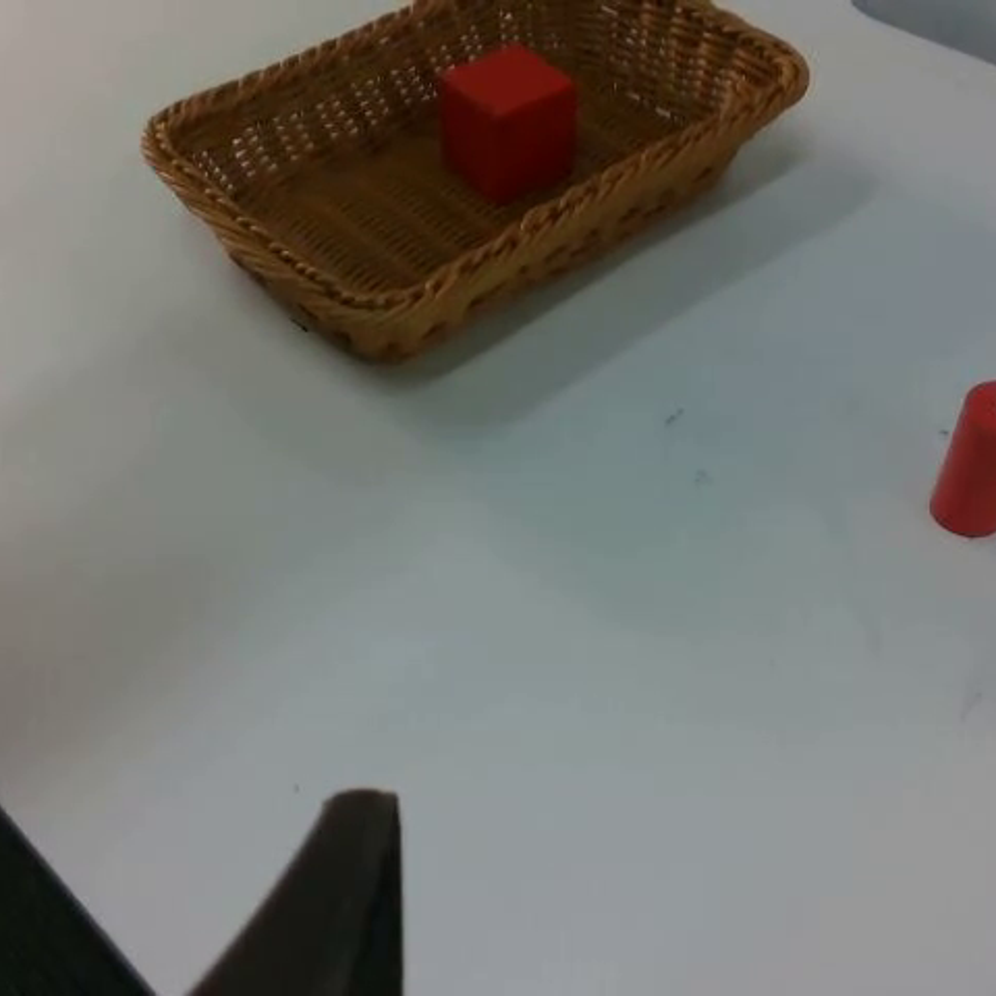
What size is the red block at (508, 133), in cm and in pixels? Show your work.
Physical size: about 7.5 cm
Edges: (508, 46), (508, 200)
Size in pixels = 200 - 46 = 154 px
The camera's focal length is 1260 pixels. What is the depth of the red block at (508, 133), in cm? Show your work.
Depth = focal length * physical size / size in pixels = 1260 * 7.5 / 154 = 61.4 cm
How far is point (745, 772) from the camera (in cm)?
44.0
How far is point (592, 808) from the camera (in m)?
0.433
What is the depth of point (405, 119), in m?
0.682
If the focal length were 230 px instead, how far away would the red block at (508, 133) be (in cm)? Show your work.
Depth = focal length * physical size / size in pixels = 230 * 7.5 / 154 = 11.2 cm
